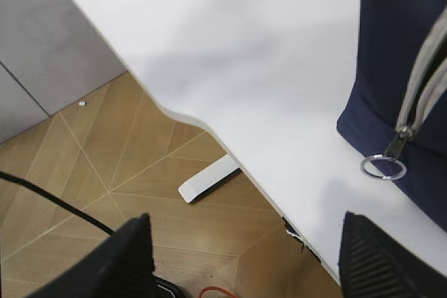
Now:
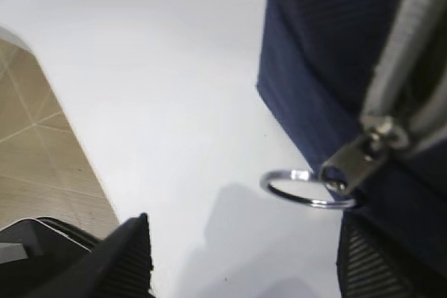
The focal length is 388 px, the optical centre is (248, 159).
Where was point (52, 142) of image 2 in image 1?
[124, 203]
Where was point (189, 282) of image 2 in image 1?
[318, 227]
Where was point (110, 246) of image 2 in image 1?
on the gripper
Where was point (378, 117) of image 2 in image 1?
[402, 126]
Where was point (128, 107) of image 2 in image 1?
[265, 147]
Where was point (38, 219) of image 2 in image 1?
hidden
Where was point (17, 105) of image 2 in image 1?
[92, 177]
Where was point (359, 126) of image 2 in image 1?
[395, 132]
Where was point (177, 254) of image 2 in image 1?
[308, 215]
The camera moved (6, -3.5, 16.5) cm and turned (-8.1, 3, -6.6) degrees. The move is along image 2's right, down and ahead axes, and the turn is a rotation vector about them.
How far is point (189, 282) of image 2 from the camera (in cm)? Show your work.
Match in image 1: (318, 227)
Lens distortion: small
With the camera's turn undone = (318, 227) rotated by (8.1, -3, 6.6) degrees = (291, 178)
Disparity in y = 178 - 282 = -104 px
Pixels from centre = 178 - 159 = 19 px
Depth = (focal length · move down - pixels from centre · move ahead) / disparity = (388 · (-3.5) - 19 · 16.5) / (-104) = (-1358 - 313.5) / (-104) = -1671.5 / (-104) = 16.1 cm
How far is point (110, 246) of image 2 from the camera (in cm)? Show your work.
Match in image 1: it moves with the camera, so can't triangulate
Estimated depth ≈ 9.6 cm
